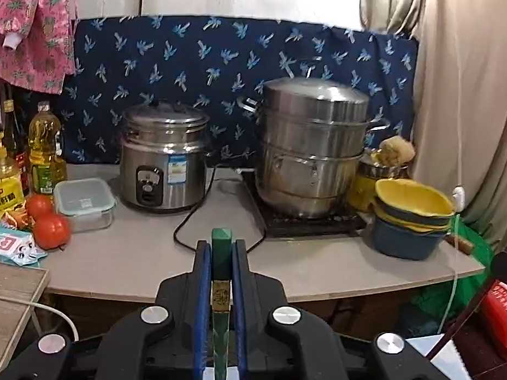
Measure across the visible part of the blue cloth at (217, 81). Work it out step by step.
Physical span ≈ 44.3 cm
Endpoints: (216, 149), (218, 17)
Span in the image = √((218 − 216)² + (149 − 17)²) = 132 px
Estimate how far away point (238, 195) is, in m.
1.029
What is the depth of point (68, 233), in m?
0.696
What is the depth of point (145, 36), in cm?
98.2
